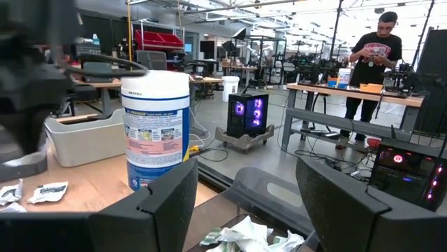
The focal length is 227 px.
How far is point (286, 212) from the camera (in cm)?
33.8
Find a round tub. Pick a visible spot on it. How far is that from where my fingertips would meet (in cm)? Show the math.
Where the fingertips would meet: at (245, 166), depth ≈ 10.9 cm
Round tub: at (155, 126), depth ≈ 35.3 cm
Forward = object depth − fingertip depth = 35.3 − 10.9 = 24.4 cm
Right of the fingertips ≈ -11.7 cm
Down from the fingertips ≈ -2.0 cm
Straight-line distance = √(forward² + right² + down²) = √(24.4² + (-11.7)² + (-2.0)²) = 27.1 cm
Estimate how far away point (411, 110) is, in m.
1.77
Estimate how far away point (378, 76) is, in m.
2.37
